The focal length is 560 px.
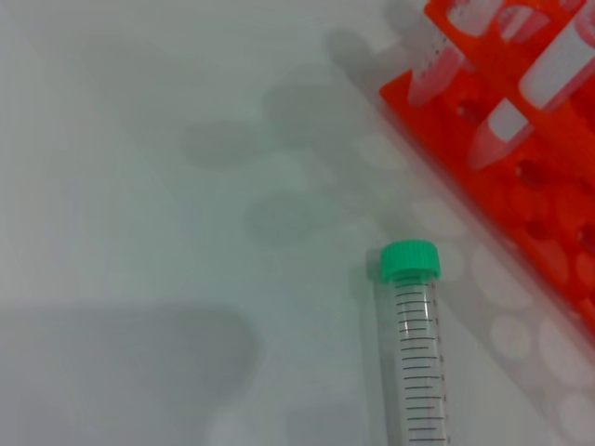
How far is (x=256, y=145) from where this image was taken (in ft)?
0.710

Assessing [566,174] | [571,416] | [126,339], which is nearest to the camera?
[126,339]

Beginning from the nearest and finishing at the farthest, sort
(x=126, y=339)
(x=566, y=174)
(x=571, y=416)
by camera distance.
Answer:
(x=126, y=339)
(x=571, y=416)
(x=566, y=174)

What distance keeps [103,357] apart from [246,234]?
2.42 inches

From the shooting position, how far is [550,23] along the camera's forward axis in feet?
0.666

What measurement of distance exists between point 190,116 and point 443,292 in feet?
0.378

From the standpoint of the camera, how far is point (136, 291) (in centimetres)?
18.3

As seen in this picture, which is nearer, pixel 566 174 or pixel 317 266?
pixel 317 266

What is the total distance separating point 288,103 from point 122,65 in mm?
65

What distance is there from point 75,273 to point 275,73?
0.369 ft

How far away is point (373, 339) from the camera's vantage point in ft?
0.635

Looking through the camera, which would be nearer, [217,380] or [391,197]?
[217,380]

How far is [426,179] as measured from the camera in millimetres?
229

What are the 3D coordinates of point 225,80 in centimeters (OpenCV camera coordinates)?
(-2.6, -5.8, 22.6)

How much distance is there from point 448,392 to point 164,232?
111 mm

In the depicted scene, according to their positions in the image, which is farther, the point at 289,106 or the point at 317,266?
the point at 289,106

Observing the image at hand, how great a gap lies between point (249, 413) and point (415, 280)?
2.76 inches

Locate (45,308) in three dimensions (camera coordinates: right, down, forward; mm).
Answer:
(-75, 25, 174)

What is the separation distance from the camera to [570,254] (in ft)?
0.721

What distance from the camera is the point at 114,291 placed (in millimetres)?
181

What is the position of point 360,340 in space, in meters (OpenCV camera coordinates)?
(0.023, 0.039, 0.193)

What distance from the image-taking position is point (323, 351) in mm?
189

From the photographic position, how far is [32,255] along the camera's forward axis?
18.0cm
